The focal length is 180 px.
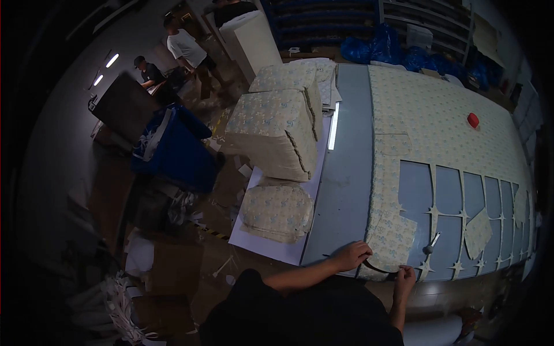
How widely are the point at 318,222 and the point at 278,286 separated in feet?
0.928

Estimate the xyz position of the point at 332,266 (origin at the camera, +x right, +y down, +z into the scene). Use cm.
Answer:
(17.7, 30.7, 49.0)

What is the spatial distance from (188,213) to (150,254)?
0.943 meters

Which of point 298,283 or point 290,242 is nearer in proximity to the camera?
point 298,283

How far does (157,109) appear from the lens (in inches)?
61.29

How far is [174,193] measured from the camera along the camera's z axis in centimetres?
201.4

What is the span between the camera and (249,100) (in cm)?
52.3

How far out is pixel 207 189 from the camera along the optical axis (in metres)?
1.917

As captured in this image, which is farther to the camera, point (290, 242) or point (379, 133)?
point (379, 133)

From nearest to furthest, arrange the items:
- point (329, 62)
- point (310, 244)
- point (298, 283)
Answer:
point (298, 283) < point (310, 244) < point (329, 62)

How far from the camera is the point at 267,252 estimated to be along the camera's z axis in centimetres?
62.7

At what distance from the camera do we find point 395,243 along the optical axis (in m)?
0.485

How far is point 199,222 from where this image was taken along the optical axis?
1.829 metres

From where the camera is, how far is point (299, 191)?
2.156 ft

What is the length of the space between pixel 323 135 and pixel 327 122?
0.096 metres

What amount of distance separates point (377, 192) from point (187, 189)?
82.69 inches

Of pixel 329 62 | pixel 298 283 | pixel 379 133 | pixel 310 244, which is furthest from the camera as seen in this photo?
pixel 329 62

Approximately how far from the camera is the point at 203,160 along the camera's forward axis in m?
1.905

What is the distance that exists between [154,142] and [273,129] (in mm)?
1505

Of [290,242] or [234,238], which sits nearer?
[290,242]

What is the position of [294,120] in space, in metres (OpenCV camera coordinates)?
(0.045, -0.129, 0.443)

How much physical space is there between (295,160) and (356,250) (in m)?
0.357

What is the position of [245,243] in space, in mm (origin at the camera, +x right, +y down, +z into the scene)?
(-127, 296, 668)
